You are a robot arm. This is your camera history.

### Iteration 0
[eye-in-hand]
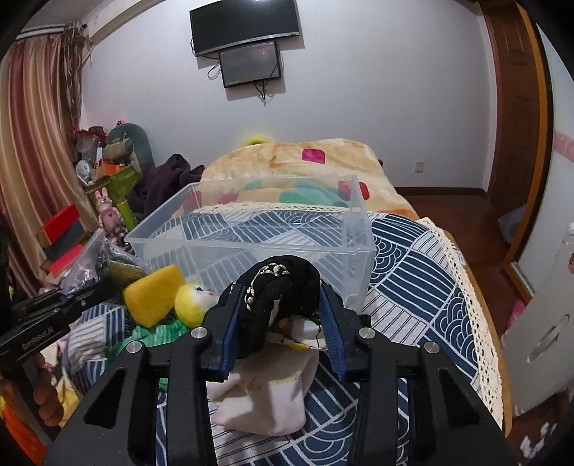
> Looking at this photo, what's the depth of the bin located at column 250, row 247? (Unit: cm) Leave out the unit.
17.1
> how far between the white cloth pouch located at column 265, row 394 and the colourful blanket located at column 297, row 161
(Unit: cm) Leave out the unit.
71.4
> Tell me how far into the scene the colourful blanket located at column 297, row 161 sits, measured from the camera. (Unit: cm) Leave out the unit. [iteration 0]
72.4
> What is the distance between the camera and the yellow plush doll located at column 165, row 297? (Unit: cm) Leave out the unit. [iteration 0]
17.3

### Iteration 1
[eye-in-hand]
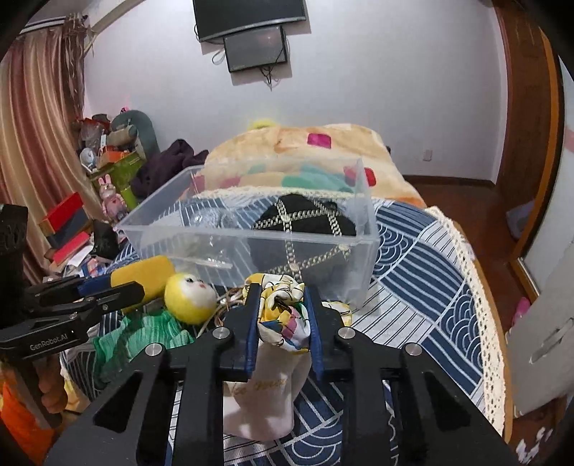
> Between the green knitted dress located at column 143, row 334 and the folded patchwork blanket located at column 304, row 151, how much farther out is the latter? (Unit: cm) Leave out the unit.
51.2
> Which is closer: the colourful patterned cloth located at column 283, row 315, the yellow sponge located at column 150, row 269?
colourful patterned cloth
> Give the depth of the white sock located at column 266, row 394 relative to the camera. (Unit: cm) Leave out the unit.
9.7
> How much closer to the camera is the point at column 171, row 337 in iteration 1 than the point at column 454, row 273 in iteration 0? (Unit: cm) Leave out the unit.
5.2
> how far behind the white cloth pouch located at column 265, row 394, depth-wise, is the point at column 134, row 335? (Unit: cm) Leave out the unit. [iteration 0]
5.1
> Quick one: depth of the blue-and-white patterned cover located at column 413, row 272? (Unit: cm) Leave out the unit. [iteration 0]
21.2
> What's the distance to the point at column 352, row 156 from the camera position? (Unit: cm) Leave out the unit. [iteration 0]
76.2
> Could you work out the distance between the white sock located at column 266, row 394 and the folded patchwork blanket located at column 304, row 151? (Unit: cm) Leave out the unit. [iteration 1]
66.3
